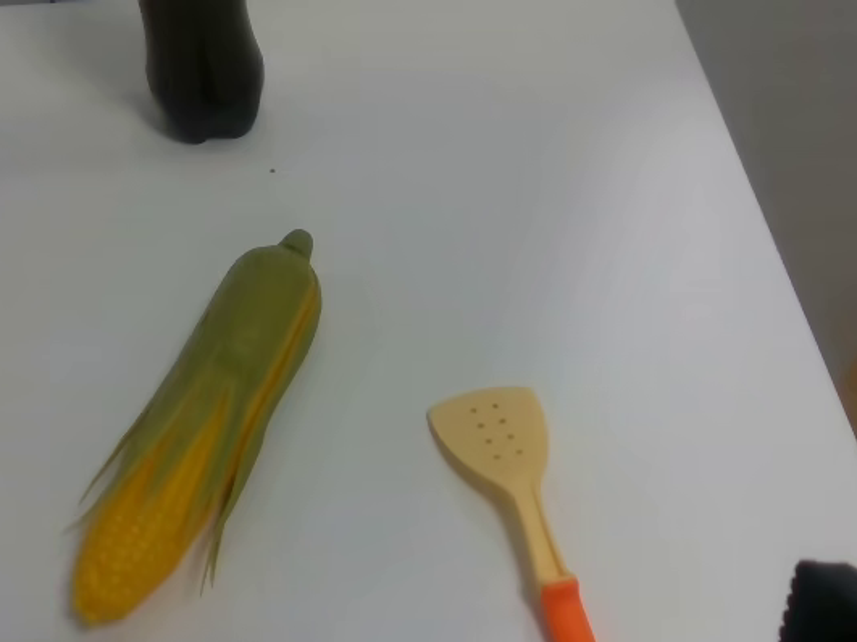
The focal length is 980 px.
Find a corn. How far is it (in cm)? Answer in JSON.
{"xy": [183, 460], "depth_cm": 38.8}
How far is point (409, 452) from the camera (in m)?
0.441
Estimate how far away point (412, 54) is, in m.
0.620
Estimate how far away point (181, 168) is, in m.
0.551
